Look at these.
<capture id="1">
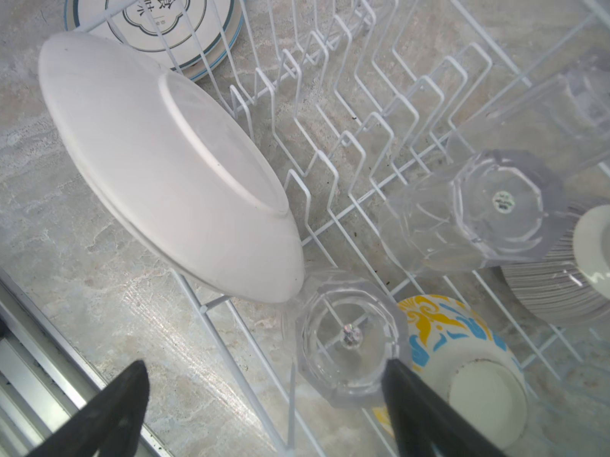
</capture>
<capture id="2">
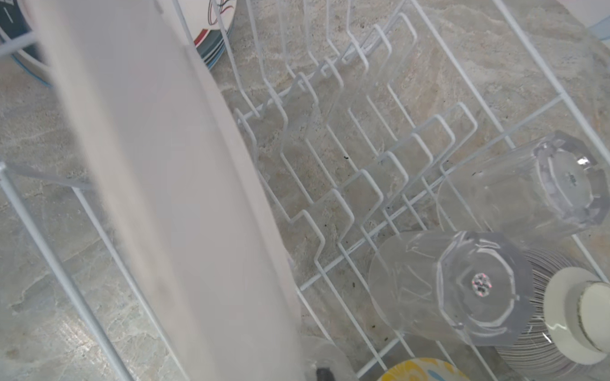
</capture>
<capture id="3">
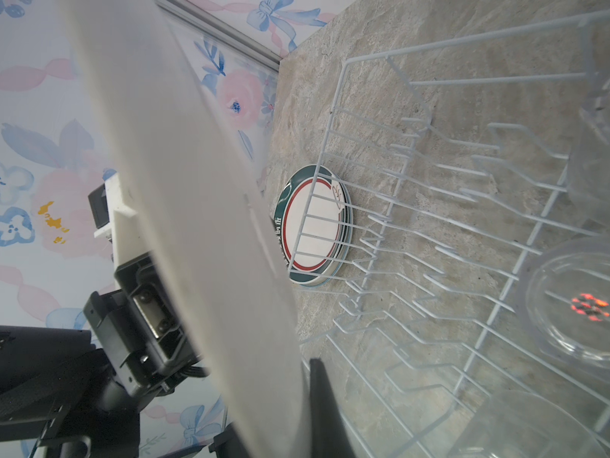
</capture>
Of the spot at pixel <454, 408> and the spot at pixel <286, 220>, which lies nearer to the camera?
The spot at pixel <454, 408>
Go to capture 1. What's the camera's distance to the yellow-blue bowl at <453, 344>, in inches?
7.9 inches
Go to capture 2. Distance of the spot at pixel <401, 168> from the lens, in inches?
12.4 inches
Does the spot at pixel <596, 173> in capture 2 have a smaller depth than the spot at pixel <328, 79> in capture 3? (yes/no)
Yes
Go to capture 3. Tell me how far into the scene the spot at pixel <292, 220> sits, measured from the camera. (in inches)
20.5 inches
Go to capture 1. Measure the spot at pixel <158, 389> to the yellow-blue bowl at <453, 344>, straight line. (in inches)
10.1 inches
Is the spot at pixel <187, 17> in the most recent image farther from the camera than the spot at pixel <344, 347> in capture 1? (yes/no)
Yes
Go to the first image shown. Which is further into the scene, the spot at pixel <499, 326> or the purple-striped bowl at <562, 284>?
The spot at pixel <499, 326>
